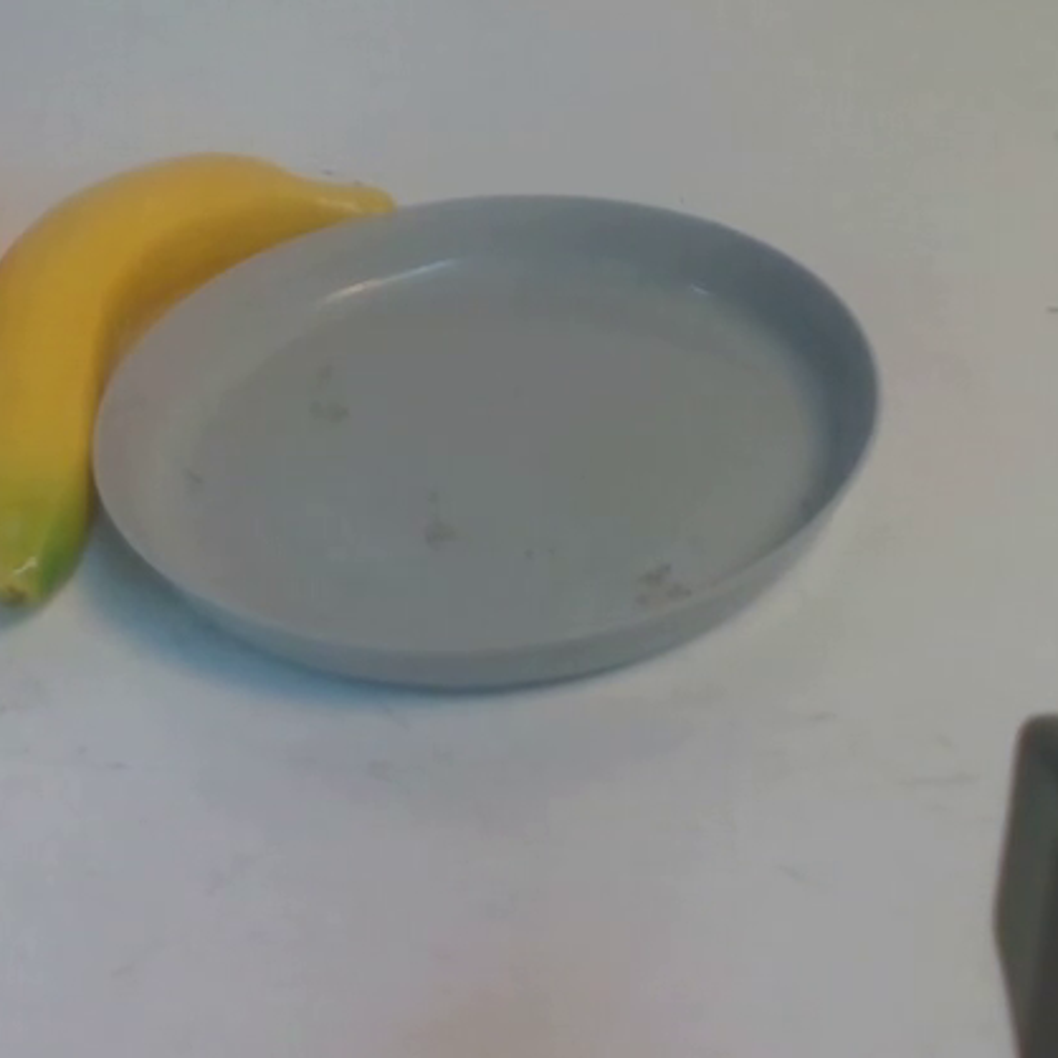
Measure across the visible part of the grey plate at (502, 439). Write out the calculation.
Real span ≈ 17.9 cm
Edge pixels: (98, 490), (874, 393)
Apparent span = √((874 − 98)² + (490 − 393)²) = 782 px
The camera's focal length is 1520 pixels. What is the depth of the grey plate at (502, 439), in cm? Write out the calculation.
Distance from the camera = focal length × real span ÷ apparent span = 1520 × 17.9 ÷ 782 = 34.8 cm
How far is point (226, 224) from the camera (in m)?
0.420
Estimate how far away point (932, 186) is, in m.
0.466
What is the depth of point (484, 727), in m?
0.302
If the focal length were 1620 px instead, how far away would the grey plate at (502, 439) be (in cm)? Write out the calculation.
Distance from the camera = focal length × real span ÷ apparent span = 1620 × 17.9 ÷ 782 = 37.1 cm
